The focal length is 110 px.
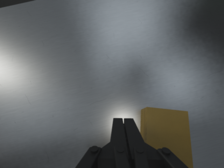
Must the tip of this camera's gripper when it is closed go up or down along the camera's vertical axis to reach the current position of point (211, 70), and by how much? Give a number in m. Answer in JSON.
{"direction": "up", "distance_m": 0.060}

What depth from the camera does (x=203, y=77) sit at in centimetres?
15.7

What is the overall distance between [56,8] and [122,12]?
0.423 ft

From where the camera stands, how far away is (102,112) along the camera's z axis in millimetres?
149

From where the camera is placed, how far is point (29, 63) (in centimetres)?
17.9

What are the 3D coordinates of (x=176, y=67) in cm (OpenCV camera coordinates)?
(9.6, -2.5, 16.4)

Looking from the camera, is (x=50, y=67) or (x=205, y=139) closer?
(x=205, y=139)

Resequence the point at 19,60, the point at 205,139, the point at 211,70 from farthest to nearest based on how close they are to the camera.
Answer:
the point at 19,60
the point at 211,70
the point at 205,139

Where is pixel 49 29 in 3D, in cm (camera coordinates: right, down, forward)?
(-11.3, -9.8, 19.9)

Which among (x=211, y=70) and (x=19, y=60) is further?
(x=19, y=60)

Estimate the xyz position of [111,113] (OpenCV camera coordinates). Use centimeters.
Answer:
(-0.1, 3.9, 14.8)

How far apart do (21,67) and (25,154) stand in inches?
5.04

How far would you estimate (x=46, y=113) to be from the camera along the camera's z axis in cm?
15.2

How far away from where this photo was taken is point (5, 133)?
0.15 m

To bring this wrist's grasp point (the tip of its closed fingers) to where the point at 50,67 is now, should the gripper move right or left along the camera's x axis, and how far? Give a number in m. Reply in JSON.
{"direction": "left", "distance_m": 0.109}

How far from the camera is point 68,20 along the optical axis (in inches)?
8.03

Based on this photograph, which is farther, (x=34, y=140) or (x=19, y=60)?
(x=19, y=60)

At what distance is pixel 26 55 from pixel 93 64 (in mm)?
115

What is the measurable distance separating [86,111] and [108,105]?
3.2 cm

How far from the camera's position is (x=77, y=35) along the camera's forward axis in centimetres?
19.2

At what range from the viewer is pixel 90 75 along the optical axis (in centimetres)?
16.7

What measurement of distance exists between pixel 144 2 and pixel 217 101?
0.20m

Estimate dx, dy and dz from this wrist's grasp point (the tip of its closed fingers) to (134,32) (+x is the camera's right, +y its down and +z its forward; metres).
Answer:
(0.028, -0.129, 0.079)

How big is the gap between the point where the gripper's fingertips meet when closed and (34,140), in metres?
0.12

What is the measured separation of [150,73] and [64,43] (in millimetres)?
152

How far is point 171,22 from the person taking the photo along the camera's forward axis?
0.19 metres

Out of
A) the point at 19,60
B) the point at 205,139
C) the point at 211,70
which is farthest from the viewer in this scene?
the point at 19,60
